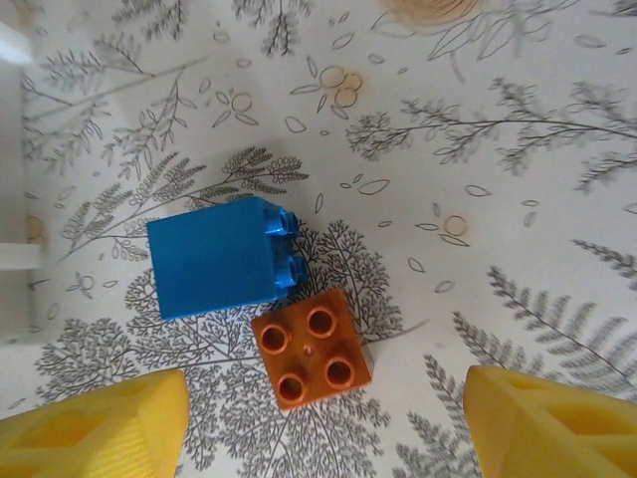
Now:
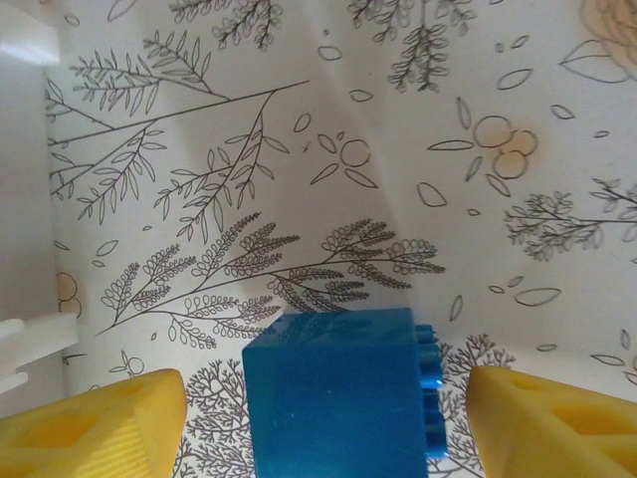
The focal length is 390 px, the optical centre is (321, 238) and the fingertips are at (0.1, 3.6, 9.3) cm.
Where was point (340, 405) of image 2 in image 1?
[213, 248]
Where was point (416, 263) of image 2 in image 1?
[288, 174]
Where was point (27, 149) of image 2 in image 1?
[5, 126]
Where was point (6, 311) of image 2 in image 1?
out of view
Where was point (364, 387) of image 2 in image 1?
[228, 232]
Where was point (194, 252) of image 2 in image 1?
[131, 187]
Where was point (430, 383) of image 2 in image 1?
[274, 230]
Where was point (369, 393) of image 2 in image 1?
[232, 235]
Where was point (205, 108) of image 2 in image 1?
[137, 83]
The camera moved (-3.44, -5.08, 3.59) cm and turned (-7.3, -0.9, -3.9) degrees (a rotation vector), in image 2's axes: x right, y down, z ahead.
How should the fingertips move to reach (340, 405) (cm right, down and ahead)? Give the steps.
Same point in image 1: (213, 248)
Lens distortion: small
Corrected for the turn = (213, 248) rotated by (7.3, 0.9, 3.9) degrees = (220, 191)
Parallax in y = 191 - 405 = -214 px
Pixels from centre = 191 - 238 = -47 px
Depth = (focal length * move down - pixels from centre * move ahead) / parallax = (390 * (-5.08) - (-47) * 3.59) / (-214) = (-1981.2 - (-168.73)) / (-214) = -1812.47 / (-214) = 8.5 cm
Right of the camera = (x - centre x) * depth / focal length = (340 - 321) * 8.5 / 390 = 0.4 cm
Down from the camera = (y - centre y) * depth / focal length = (405 - 238) * 8.5 / 390 = 3.6 cm
From the fingertips = (right, down, depth) - fingertips = (0.4, 3.6, 8.5) - (0.1, 3.6, 9.3) = (0.3, 0.0, -0.8) cm
Between the fingers? yes
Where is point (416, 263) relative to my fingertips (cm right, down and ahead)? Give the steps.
Same point in image 1: (288, 174)
Lens distortion: small
Corrected for the turn = (288, 174) rotated by (7.3, 0.9, 3.9) degrees = (300, 120)
Parallax in y = 120 - 263 = -143 px
Pixels from centre = 120 - 238 = -118 px
Depth = (focal length * move down - pixels from centre * move ahead) / parallax = (390 * (-5.08) - (-118) * 3.59) / (-143) = (-1981.2 - (-423.62)) / (-143) = -1557.58 / (-143) = 10.9 cm
Right of the camera = (x - centre x) * depth / focal length = (416 - 321) * 10.9 / 390 = 2.7 cm
Down from the camera = (y - centre y) * depth / focal length = (263 - 238) * 10.9 / 390 = 0.7 cm
From the fingertips = (right, down, depth) - fingertips = (2.7, 0.7, 10.9) - (0.1, 3.6, 9.3) = (2.6, -2.9, 1.6) cm
Between the fingers? no
